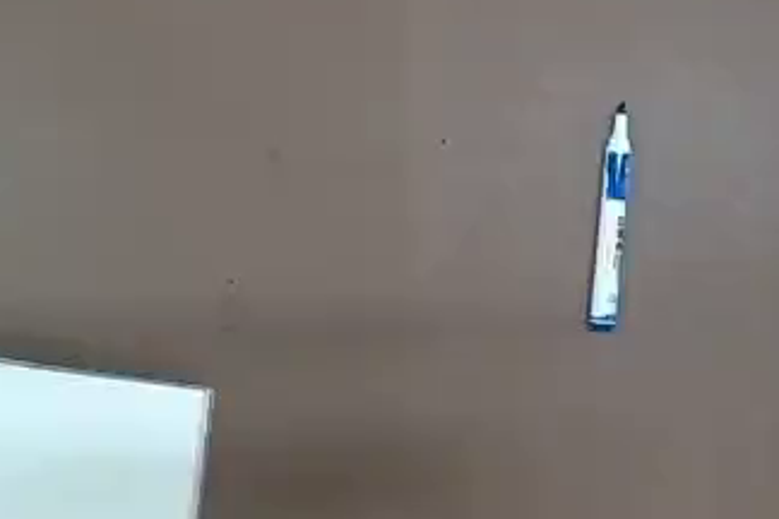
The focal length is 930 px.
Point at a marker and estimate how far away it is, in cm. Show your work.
Position in the image: (619, 150)
Endpoints: (601, 330), (622, 103)
Size in the image = √((622 − 601)² + (330 − 103)²) = 228 px
Actual size ≈ 13.7 cm
Distance = focal length × actual size / size in the image = 930 × 13.7 / 228 = 55.9 cm
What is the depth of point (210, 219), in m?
0.563
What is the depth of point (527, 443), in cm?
58.6
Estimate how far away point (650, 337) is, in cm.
58.0
